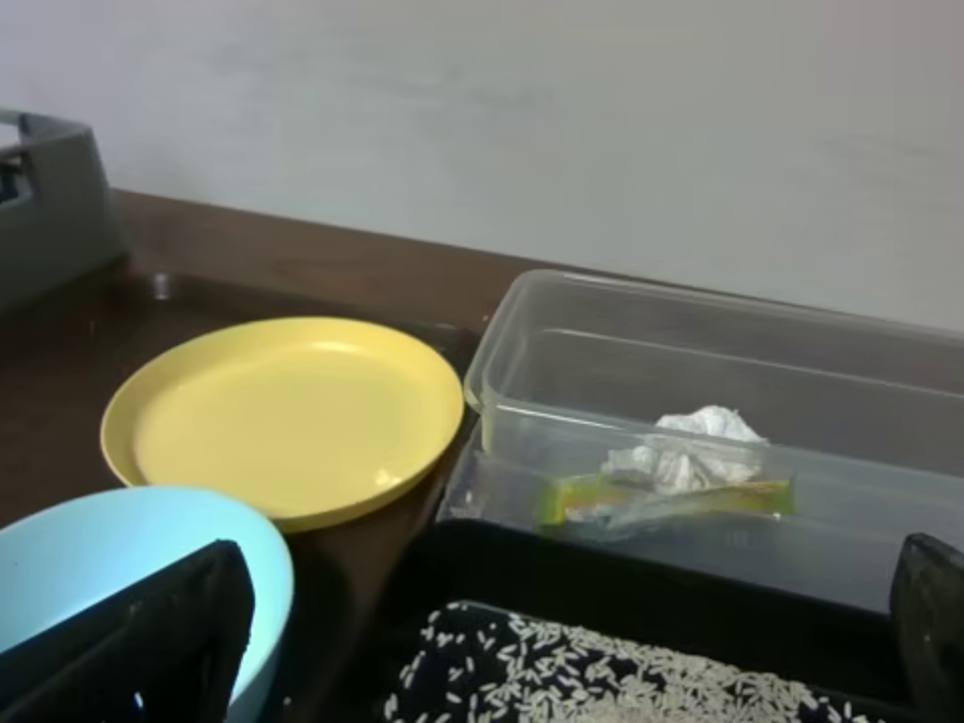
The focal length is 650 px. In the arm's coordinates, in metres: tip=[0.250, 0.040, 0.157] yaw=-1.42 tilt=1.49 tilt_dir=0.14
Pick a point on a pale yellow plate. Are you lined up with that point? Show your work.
Pale yellow plate: pixel (294, 412)
Spot straight below the gripper: below the image
Offset right in the image ≈ -0.143 m
Offset up in the image ≈ 0.247 m
Image right, in the arm's axes = (cos(yaw), sin(yaw)) = (cos(-1.42), sin(-1.42)) = (0.150, -0.989)
Image up, in the arm's axes = (-sin(yaw), cos(yaw)) = (0.989, 0.150)
Move = offset right × image right + offset up × image up = -0.143 × (0.150, -0.989) + 0.247 × (0.989, 0.150) = (0.223, 0.178) m
Target = tip + move = (0.250, 0.040) + (0.223, 0.178) = (0.473, 0.218) m
Distance to move = √(0.223² + 0.178²) = 0.285 m
Lined up (within 0.02 m)? 0.285 ≥ 0.02, so no
